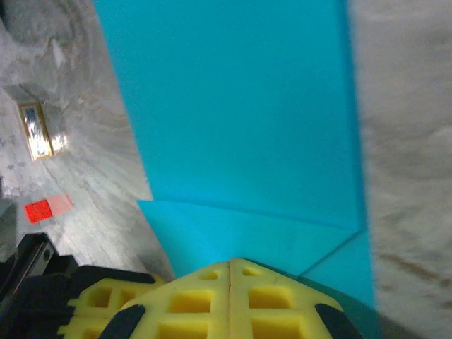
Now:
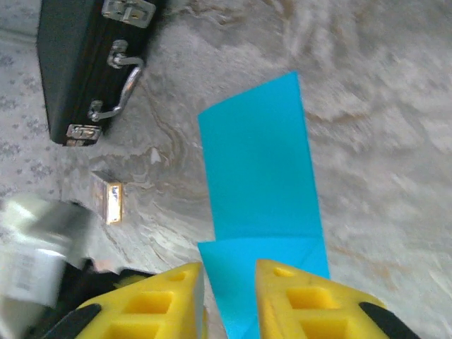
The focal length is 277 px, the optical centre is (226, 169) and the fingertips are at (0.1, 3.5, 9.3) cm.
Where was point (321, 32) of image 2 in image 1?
out of view
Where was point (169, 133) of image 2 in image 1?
[62, 6]
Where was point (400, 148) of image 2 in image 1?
out of view
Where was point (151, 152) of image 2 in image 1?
[52, 47]
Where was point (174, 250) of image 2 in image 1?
[110, 201]
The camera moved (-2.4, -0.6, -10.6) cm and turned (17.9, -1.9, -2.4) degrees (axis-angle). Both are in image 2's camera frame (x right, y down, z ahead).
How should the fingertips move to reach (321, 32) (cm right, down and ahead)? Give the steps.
Same point in image 1: out of view, so can't triangulate
Estimated depth ≈ 15.3 cm
Right of the camera = (x - centre x) · depth / focal length = (321 - 226) · 15.3 / 277 = 5.2 cm
Down from the camera = (y - centre y) · depth / focal length = (32 - 169) · 15.3 / 277 = -7.6 cm
From the fingertips = (right, down, depth) - fingertips = (5.2, -7.6, 15.3) - (0.1, 3.5, 9.3) = (5.1, -11.1, 6.0) cm
Between the fingers? no
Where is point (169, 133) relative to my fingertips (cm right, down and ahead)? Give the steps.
Same point in image 1: (62, 6)
Lens distortion: small
Corrected for the turn = (62, 6) rotated by (-17.9, 1.9, 2.4) degrees = (97, 104)
Shift in x = 97 - 169 = -72 px
Pixels from centre = 97 - 226 = -129 px
Depth = (focal length · move right - pixels from centre · move ahead) / shift = (277 · (-2.4) - (-129) · (-10.6)) / (-72) = (-664.8 - 1367.4) / (-72) = -2032.2 / (-72) = 28.2 cm
Right of the camera = (x - centre x) · depth / focal length = (169 - 226) · 28.2 / 277 = -5.8 cm
Down from the camera = (y - centre y) · depth / focal length = (133 - 169) · 28.2 / 277 = -3.7 cm
From the fingertips = (right, down, depth) - fingertips = (-5.8, -3.7, 28.2) - (0.1, 3.5, 9.3) = (-5.9, -7.2, 18.9) cm
Between the fingers? no
